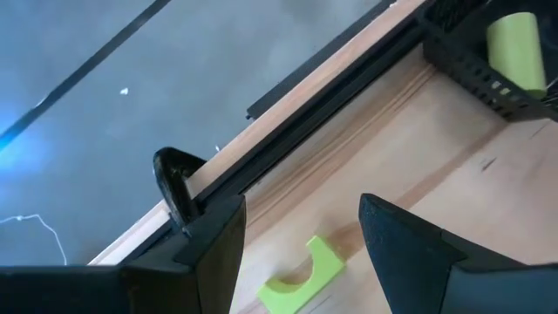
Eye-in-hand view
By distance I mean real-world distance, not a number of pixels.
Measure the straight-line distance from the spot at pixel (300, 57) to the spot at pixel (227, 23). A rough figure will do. 0.4 meters
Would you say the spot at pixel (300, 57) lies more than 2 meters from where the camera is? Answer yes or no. No
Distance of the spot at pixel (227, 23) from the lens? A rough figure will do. 1.4 meters
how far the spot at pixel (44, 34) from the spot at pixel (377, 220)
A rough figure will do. 2.2 meters
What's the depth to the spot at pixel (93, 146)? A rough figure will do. 1.4 meters
